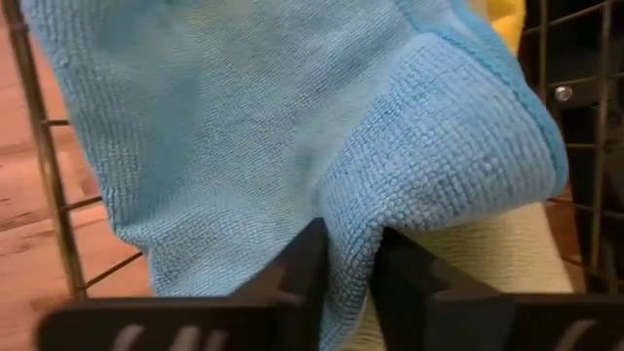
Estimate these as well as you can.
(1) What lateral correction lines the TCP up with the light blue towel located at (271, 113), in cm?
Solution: About 2.9 centimeters to the left, I think.
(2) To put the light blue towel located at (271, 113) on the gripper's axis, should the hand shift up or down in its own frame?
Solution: Shift up.
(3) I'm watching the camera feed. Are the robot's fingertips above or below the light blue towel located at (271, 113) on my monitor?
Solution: The robot's fingertips appear below the light blue towel located at (271, 113) in the image.
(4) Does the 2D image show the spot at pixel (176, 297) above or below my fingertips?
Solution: In the 2D image, the spot at pixel (176, 297) is below the fingertips.
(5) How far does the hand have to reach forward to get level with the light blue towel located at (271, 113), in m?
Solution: Something like 0.037 meters.
